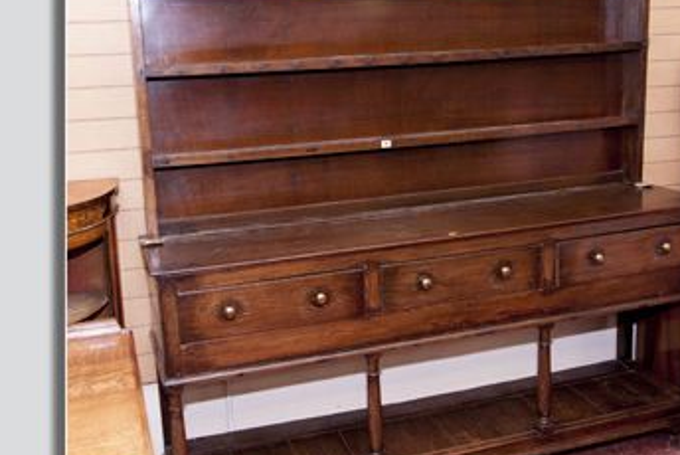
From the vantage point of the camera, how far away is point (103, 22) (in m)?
2.98

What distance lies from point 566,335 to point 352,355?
1404 millimetres

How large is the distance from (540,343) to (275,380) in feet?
3.30

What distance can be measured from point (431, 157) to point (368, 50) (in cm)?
47

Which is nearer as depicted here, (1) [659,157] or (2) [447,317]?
(2) [447,317]

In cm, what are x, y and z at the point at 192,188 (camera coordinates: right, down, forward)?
(-49, -13, 304)

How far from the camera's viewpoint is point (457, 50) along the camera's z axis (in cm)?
310

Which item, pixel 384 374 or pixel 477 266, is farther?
pixel 384 374

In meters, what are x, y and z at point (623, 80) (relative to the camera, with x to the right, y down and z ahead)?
(1.11, -0.57, 3.37)

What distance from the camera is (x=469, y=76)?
324 cm

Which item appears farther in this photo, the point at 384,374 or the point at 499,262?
the point at 384,374

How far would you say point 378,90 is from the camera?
3169 millimetres

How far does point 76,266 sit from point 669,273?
2097 millimetres

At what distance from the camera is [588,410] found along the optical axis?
3294 mm

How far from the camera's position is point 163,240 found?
9.44 feet

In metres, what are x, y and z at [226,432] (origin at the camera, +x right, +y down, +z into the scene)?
(-0.42, 0.75, 3.37)

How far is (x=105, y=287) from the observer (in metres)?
3.23

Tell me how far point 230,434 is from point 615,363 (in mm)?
1616

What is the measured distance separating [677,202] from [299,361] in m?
1.45

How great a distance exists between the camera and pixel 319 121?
312cm

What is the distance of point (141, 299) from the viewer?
325 centimetres
